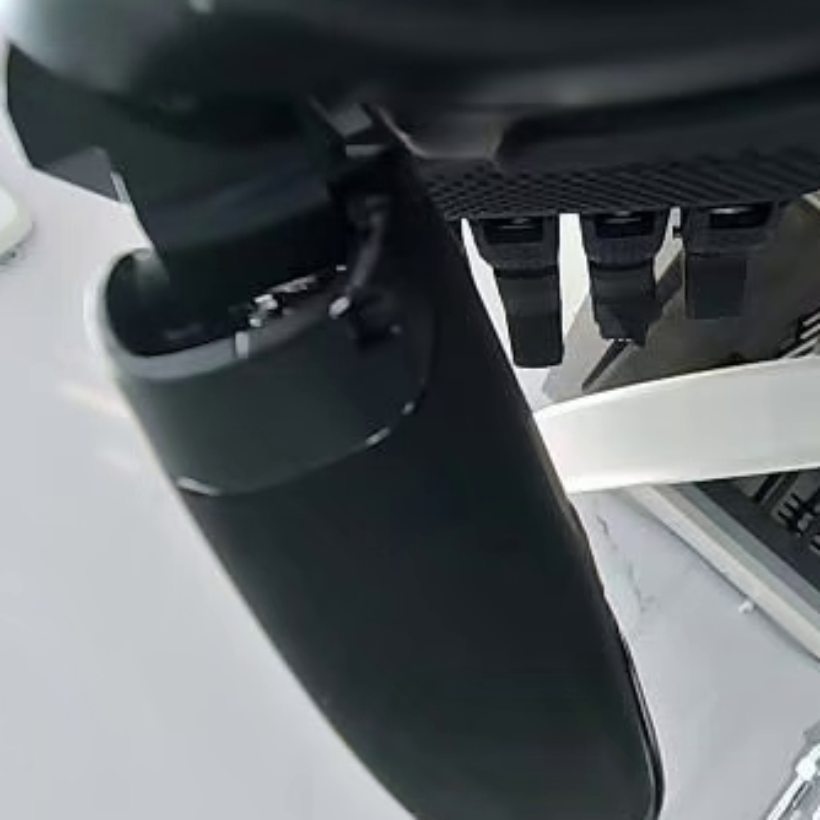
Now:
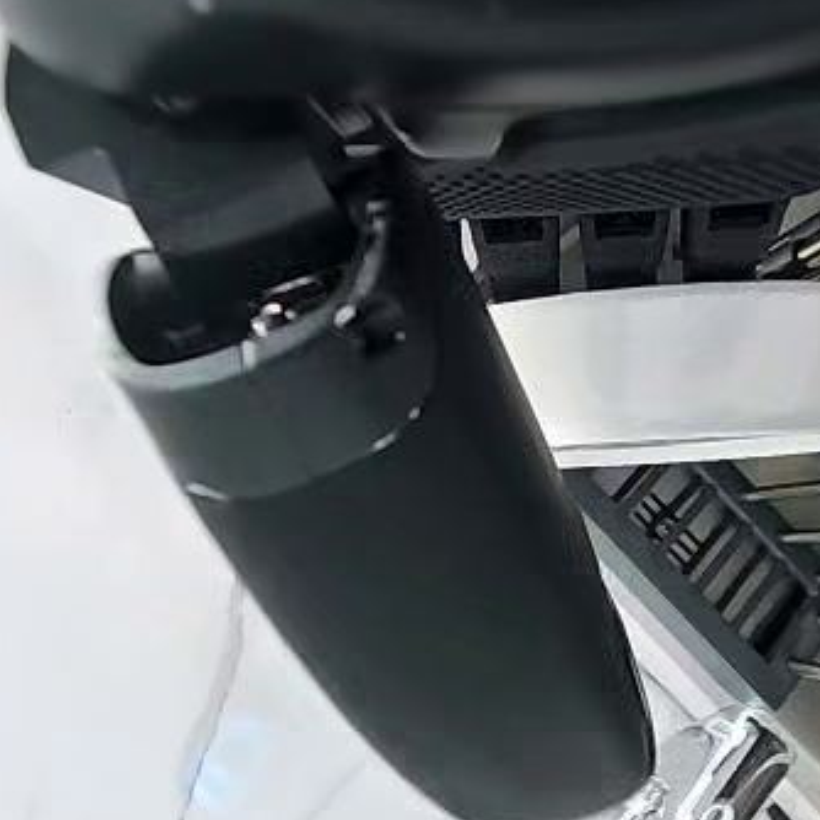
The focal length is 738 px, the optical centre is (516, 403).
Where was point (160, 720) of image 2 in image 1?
hidden
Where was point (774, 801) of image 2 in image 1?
out of view
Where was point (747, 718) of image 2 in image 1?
out of view
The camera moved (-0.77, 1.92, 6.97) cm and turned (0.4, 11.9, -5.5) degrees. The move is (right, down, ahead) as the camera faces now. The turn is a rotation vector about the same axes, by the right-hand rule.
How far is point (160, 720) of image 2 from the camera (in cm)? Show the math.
Same point in image 1: hidden, so can't triangulate
Estimated depth: about 42.7 cm
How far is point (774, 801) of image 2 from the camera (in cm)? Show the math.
Same point in image 1: out of view, so can't triangulate
Estimated depth: about 51.2 cm
